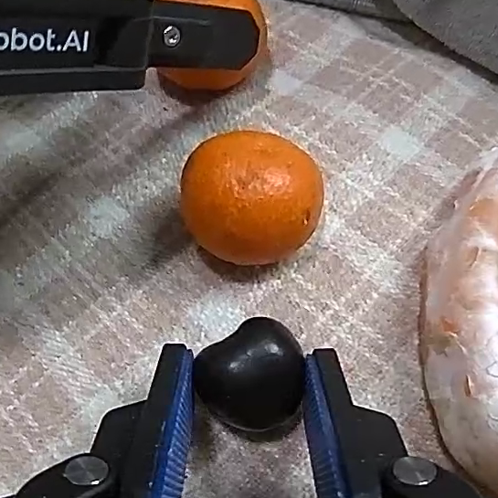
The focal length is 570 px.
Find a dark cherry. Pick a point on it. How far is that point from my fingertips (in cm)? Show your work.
Where the fingertips would meet: pixel (245, 377), depth ~ 12.9 cm
Dark cherry: pixel (245, 376), depth ~ 11.8 cm
Ahead = object depth - fingertip depth = 11.8 - 12.9 = -1.1 cm
Right of the fingertips ~ 0.0 cm
Down from the fingertips ~ -0.3 cm
Total distance = sqrt(ahead**2 + right**2 + down**2) = sqrt((-1.1)**2 + 0.0**2 + (-0.3)**2) = 1.1 cm
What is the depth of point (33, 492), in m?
0.07
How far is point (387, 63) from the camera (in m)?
0.19
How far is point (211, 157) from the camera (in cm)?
13.9
